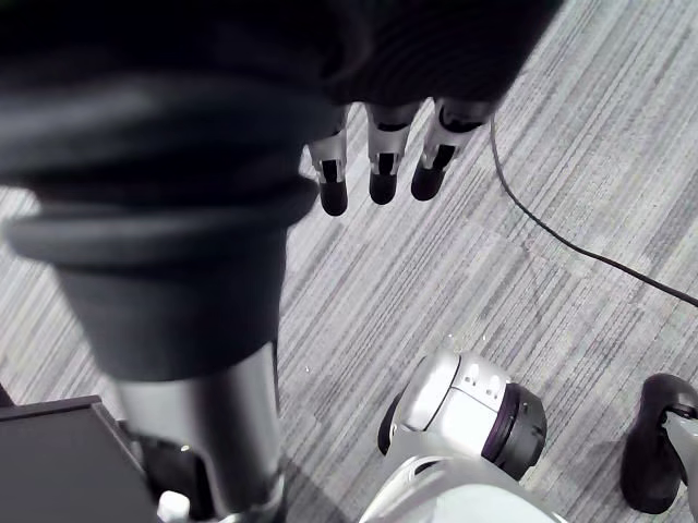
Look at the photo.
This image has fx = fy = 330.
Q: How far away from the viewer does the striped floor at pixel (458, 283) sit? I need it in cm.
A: 57.7
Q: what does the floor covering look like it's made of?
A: It looks like a woven textile carpet.
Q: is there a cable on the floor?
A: Yes, a thin dark one.
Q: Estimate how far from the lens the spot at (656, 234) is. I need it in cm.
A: 49.1
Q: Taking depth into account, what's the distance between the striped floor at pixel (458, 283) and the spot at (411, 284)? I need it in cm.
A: 8.1
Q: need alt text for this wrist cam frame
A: Wrist camera view looking down past dark-tipped robot fingers at a gray streaked floor with white and black robot parts below.
